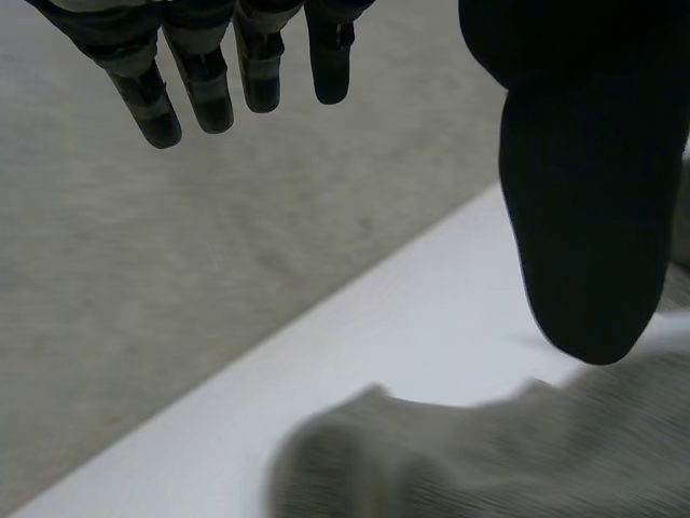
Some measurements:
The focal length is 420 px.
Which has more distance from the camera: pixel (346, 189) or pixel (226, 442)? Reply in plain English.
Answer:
I'd go with pixel (346, 189).
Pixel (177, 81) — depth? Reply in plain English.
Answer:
0.596 m.
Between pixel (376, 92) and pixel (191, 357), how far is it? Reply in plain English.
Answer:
It comes to 0.540 m.
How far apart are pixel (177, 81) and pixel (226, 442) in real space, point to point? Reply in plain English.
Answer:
Just about 0.489 m.
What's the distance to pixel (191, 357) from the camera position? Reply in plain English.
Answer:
Pixel (191, 357) sits about 0.624 m away.
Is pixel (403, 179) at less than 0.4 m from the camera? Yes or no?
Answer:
no
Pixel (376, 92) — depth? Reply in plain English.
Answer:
Roughly 0.748 m from the viewpoint.
